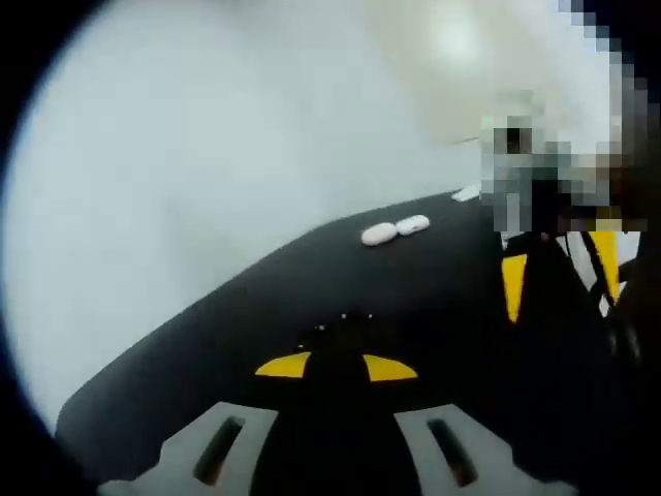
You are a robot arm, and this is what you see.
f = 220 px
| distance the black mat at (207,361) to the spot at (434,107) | 80.4 cm. |
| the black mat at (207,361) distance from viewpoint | 19.3 cm. |
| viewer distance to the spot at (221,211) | 56.6 cm. |
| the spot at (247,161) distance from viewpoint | 64.4 cm. |
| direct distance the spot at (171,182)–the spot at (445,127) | 81.1 cm. |
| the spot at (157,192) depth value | 40.4 cm. |
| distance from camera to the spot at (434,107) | 52.2 cm. |
